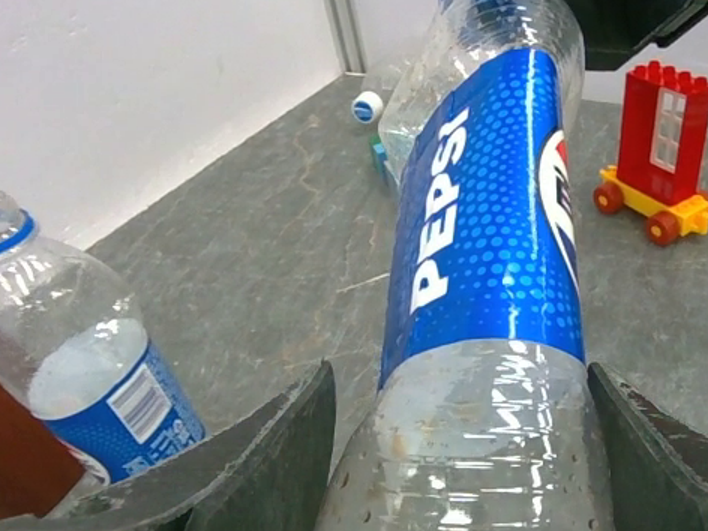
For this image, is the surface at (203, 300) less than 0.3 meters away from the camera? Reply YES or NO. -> NO
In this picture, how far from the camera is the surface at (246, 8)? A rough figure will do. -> 0.83 meters
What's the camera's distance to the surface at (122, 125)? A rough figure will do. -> 0.74 meters
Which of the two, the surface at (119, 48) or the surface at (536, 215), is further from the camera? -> the surface at (119, 48)
